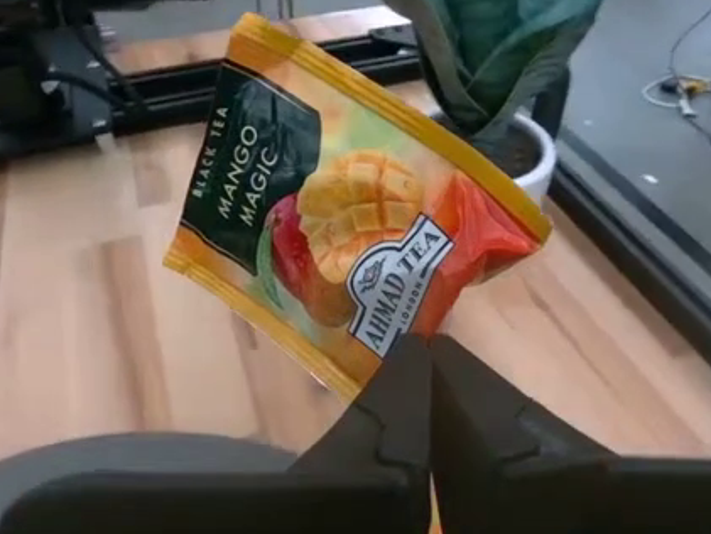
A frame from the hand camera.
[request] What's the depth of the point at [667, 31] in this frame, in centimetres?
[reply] around 254.5 cm
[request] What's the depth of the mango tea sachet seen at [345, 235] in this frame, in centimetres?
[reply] around 11.8 cm
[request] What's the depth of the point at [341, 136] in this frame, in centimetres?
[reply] around 11.7 cm
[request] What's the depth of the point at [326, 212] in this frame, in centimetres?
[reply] around 12.0 cm
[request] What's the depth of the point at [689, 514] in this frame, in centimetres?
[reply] around 3.4 cm
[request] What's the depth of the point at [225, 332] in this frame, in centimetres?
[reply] around 33.1 cm
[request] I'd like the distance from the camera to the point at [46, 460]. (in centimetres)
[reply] around 27.4 cm
